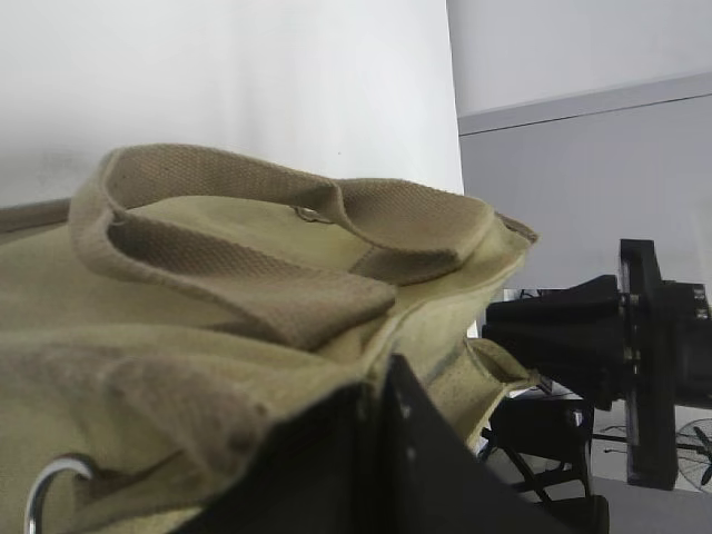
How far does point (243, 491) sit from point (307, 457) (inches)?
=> around 0.4 inches
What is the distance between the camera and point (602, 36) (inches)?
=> around 27.9 inches
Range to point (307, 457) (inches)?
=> around 3.0 inches
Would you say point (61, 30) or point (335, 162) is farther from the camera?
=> point (335, 162)
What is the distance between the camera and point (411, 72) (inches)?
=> around 23.3 inches
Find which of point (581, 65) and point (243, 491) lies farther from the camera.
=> point (581, 65)
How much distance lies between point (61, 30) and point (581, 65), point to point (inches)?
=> around 25.8 inches
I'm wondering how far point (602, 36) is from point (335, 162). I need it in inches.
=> around 18.3 inches
